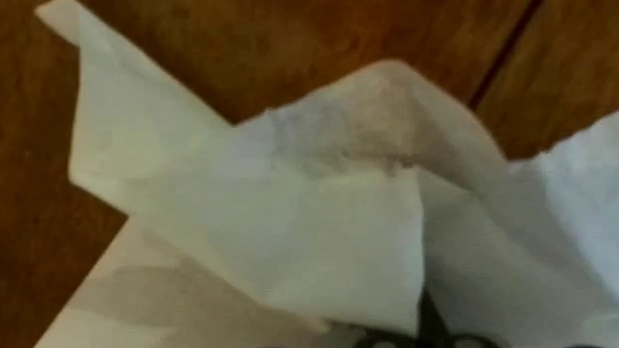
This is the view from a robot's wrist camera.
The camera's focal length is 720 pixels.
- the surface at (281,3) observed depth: 15.6 centimeters
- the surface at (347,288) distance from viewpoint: 14.9 centimeters
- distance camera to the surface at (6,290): 17.7 centimeters
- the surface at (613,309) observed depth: 16.1 centimeters
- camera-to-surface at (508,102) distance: 15.9 centimeters
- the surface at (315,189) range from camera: 15.5 centimeters
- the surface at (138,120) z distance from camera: 15.9 centimeters
